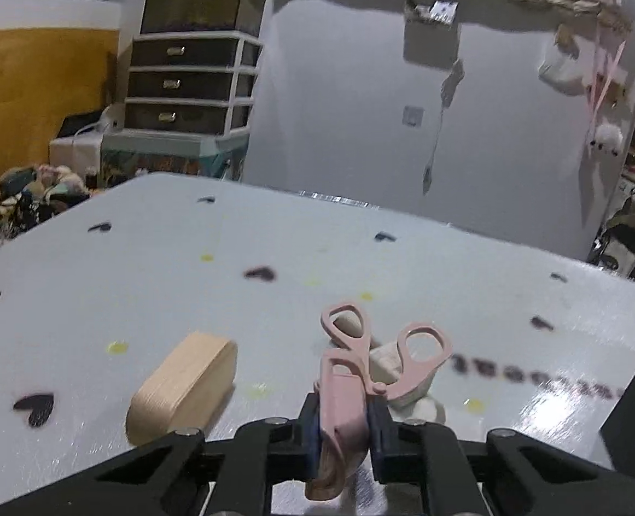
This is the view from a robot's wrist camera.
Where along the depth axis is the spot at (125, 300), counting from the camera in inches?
Looks like 12.3 inches.
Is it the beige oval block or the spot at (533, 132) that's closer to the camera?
It looks like the beige oval block is nearer.
